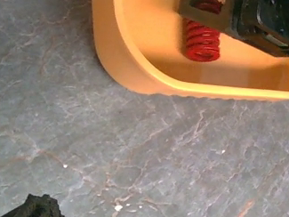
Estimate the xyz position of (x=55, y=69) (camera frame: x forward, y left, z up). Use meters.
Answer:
(0.255, 0.061, 0.027)

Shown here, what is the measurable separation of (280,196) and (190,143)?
0.397 feet

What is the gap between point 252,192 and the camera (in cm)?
31.9

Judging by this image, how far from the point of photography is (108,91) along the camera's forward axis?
27.1cm

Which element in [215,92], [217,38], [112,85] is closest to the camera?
[215,92]

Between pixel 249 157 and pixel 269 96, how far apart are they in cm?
9.0

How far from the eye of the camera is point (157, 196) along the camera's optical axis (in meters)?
0.272

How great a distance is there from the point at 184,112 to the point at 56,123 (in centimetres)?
10.7

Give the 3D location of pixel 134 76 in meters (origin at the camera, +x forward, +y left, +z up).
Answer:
(0.238, 0.006, 0.021)

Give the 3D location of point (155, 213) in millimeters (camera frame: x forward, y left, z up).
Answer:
(268, -8, -80)

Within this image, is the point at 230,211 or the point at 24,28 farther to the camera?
the point at 230,211

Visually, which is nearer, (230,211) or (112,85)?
(112,85)

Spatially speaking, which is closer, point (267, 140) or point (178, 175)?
point (178, 175)

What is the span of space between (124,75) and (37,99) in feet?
0.194

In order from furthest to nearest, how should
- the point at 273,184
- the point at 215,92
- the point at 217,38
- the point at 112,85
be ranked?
the point at 273,184 > the point at 217,38 > the point at 112,85 > the point at 215,92

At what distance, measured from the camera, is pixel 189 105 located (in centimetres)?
30.4

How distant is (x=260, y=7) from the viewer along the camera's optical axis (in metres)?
0.204

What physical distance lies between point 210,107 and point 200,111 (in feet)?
0.041

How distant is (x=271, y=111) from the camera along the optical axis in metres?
0.353

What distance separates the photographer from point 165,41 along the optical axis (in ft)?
0.990

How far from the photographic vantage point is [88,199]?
0.248m

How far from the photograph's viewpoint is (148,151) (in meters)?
0.277

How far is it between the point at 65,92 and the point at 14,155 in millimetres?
53
